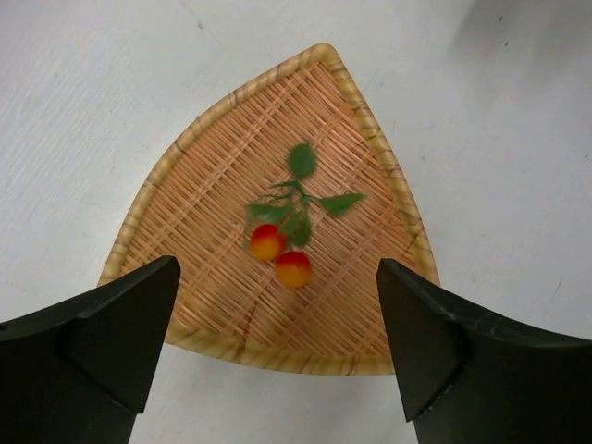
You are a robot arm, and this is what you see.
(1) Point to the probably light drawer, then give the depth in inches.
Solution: Not in this picture.
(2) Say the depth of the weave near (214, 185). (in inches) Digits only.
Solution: 10.3
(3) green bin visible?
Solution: No.
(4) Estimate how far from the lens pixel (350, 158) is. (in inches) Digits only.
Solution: 10.5
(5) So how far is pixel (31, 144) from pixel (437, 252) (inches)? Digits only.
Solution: 12.5
